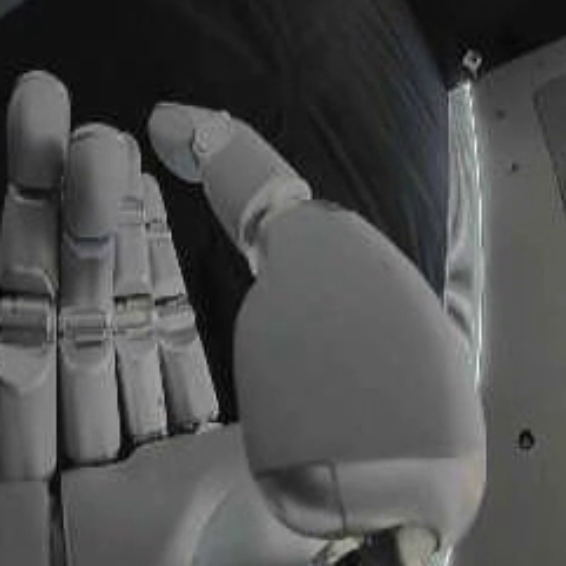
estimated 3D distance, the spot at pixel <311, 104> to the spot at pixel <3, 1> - 1.06m.
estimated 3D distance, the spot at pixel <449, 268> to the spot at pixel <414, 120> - 0.86m.
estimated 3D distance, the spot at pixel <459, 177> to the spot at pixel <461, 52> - 1.13m.
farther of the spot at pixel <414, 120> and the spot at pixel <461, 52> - The spot at pixel <461, 52>.
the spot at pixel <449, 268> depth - 2.16m.
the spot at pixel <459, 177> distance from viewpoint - 2.42m.
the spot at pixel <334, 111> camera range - 1.19m.
